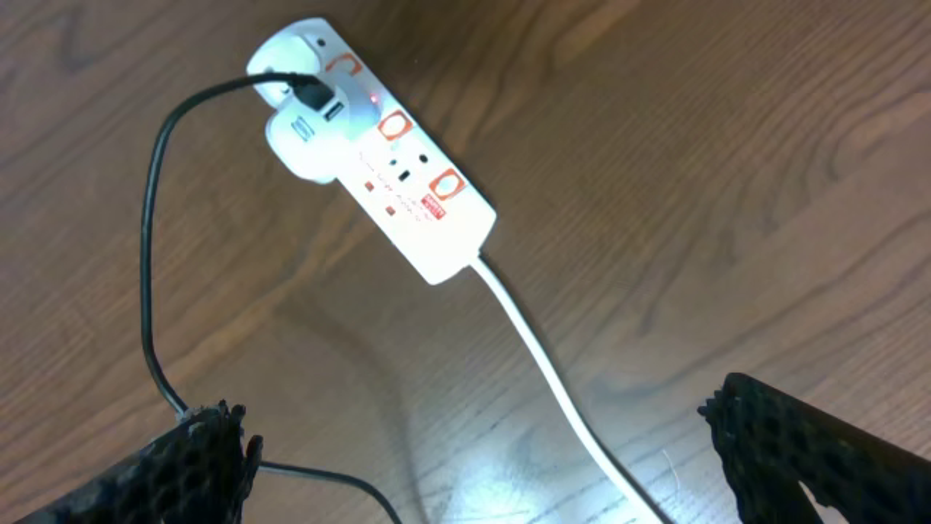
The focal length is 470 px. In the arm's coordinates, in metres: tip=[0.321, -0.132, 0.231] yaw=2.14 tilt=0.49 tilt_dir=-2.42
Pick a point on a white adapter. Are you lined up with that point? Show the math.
White adapter: at (357, 143)
Going straight down, the gripper lands at: (490, 328)
Offset right in the image ~ -0.084 m
Offset up in the image ~ 0.120 m
Image right, in the arm's axes = (cos(yaw), sin(yaw)) = (cos(2.14), sin(2.14)) = (-0.539, 0.842)
Image up, in the arm's axes = (-sin(yaw), cos(yaw)) = (-0.842, -0.539)
Move = offset right * image right + offset up * image up = -0.084 * (-0.539, 0.842) + 0.120 * (-0.842, -0.539) = (-0.056, -0.135) m
New position = tip + move = (0.321, -0.132) + (-0.056, -0.135) = (0.265, -0.267) m
Length of the move = sqrt((-0.056)**2 + (-0.135)**2) = 0.146 m
Lined up (within 0.02 m)? 0.146 >= 0.02, so no
